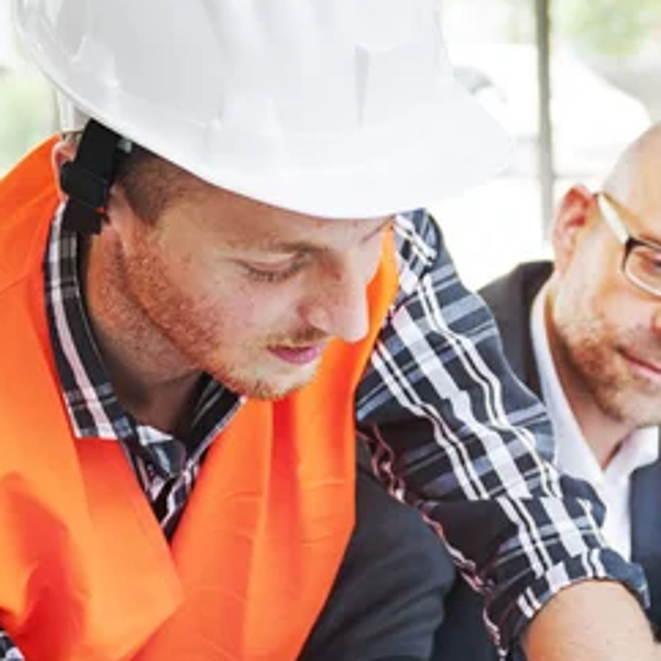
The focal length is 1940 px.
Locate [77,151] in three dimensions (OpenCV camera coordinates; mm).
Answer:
(-174, -123, 1386)

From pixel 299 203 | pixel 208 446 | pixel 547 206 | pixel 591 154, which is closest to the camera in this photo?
pixel 299 203

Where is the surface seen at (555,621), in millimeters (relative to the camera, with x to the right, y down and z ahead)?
(179, 231, 1526)

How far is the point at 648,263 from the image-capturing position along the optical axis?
2.18 meters

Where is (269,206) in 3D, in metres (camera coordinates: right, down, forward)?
(-0.04, -0.08, 1.33)

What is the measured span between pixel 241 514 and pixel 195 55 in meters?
0.47

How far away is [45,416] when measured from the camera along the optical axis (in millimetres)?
1465

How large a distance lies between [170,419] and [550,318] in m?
0.84

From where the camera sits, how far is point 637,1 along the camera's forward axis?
13.3 meters

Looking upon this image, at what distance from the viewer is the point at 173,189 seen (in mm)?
1366

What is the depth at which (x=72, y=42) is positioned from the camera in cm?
138

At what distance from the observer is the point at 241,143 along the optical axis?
1314 mm

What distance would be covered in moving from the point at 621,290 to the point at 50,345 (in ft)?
2.94

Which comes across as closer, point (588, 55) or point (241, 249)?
point (241, 249)

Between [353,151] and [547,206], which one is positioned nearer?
[353,151]

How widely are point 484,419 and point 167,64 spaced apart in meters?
0.46

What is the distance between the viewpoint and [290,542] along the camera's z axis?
1.69 metres

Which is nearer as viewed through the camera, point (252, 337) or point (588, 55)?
point (252, 337)

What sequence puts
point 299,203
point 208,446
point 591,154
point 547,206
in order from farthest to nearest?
point 591,154 > point 547,206 > point 208,446 > point 299,203

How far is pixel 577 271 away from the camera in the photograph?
2.28 meters

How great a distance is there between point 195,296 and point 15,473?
0.64ft

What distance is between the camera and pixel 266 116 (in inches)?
52.0

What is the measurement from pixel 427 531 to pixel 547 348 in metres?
0.45
